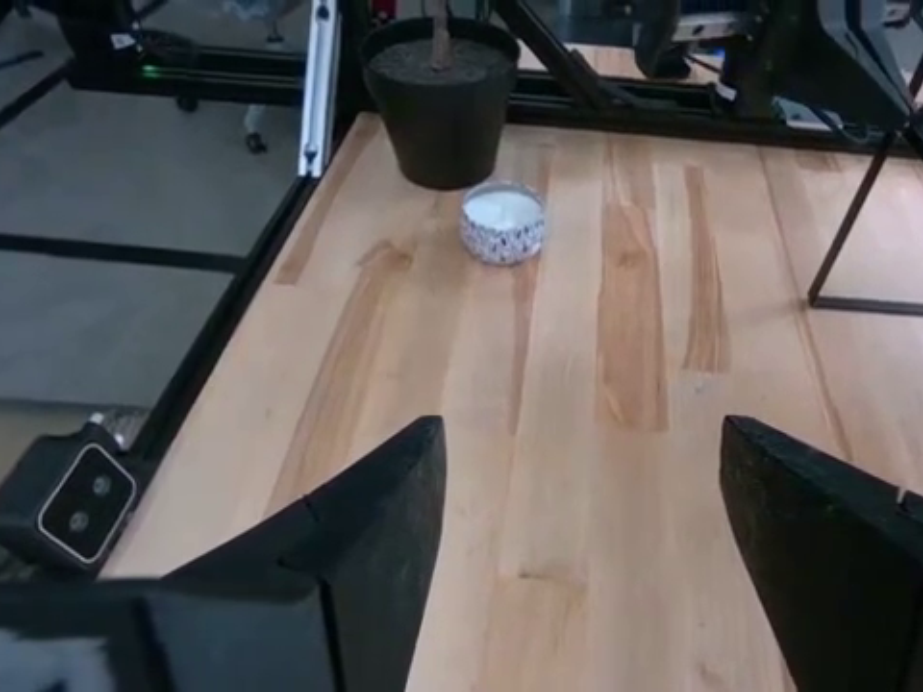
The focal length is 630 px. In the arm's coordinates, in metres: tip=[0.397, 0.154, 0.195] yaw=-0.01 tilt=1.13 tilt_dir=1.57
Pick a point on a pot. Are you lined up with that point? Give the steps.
Pot: pixel (439, 97)
Going straight down, the gripper lands: below the picture
Error right in the picture ≈ -0.083 m
Error up in the picture ≈ 0.363 m
Picture right, in the arm's axes = (cos(yaw), sin(yaw)) = (cos(-0.01), sin(-0.01)) = (1.000, -0.010)
Picture up, in the arm's axes = (-sin(yaw), cos(yaw)) = (0.010, 1.000)
Move = error right × picture right + error up × picture up = -0.083 × (1.000, -0.010) + 0.363 × (0.010, 1.000) = (-0.079, 0.364) m
Goal = tip + move = (0.397, 0.154) + (-0.079, 0.364) = (0.318, 0.518) m
Length of the move = √((-0.079)² + 0.364²) = 0.372 m
Lined up (within 0.02 m)? 0.372 ≥ 0.02, so no
